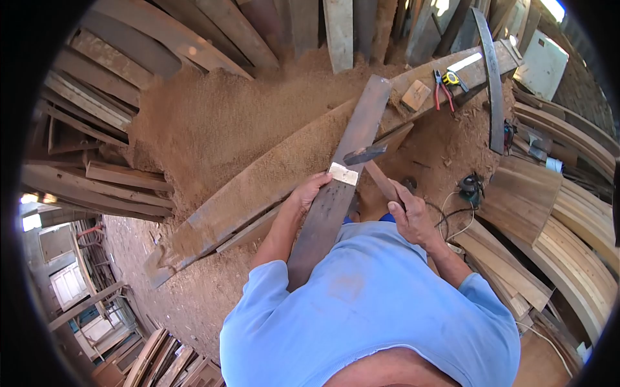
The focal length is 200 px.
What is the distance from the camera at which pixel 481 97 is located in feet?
3.516

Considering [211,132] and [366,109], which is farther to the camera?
[211,132]

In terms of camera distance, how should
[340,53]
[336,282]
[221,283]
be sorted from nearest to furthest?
[336,282] → [340,53] → [221,283]

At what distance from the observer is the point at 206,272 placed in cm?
164.2

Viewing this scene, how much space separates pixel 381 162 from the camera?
4.139ft

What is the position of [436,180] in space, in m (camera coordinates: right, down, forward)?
(0.781, -0.150, 1.236)

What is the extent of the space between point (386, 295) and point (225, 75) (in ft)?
3.602

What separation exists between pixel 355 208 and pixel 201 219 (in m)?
0.927

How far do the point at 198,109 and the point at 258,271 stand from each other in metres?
0.870

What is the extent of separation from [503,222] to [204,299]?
277.3 centimetres

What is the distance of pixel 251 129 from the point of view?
906mm

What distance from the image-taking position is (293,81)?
967mm

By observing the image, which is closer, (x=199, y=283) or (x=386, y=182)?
(x=386, y=182)

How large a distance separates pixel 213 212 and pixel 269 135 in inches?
18.28

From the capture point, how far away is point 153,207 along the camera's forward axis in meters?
1.235

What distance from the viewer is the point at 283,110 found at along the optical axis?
3.149ft

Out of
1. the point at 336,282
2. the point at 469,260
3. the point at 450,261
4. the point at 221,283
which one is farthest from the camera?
the point at 221,283

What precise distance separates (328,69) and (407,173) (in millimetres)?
841

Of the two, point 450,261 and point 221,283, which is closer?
point 450,261

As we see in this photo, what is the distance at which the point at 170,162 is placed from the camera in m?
0.875

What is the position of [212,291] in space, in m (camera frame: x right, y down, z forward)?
(-1.154, 0.934, 1.663)

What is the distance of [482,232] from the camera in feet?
3.406

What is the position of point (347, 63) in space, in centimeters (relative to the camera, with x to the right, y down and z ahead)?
(12.7, -77.5, 91.9)
